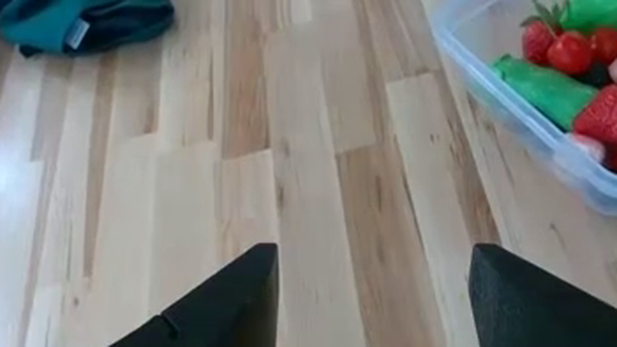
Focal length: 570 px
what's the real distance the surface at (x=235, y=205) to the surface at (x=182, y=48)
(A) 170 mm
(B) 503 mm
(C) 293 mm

(A)

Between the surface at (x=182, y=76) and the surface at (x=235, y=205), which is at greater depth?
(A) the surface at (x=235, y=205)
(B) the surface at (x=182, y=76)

(B)

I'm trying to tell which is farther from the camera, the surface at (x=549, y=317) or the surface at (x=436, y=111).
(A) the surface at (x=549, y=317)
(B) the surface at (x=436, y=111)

(B)

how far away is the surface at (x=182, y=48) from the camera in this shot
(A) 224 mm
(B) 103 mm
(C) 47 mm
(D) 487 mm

(D)

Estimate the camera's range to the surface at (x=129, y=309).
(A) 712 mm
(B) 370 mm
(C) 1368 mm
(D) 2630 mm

(B)

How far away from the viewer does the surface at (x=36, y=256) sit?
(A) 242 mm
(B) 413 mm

(B)

